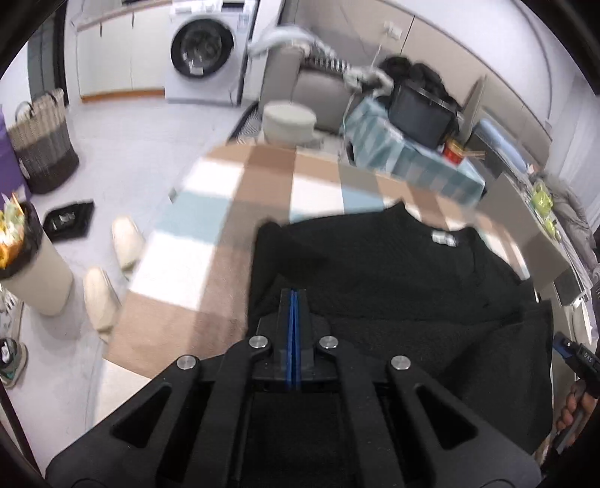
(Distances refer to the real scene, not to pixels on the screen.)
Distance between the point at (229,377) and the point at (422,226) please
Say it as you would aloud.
three hundred five millimetres
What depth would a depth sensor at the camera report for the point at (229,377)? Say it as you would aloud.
sixty-two millimetres
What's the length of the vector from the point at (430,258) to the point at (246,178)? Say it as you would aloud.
two hundred forty-nine millimetres
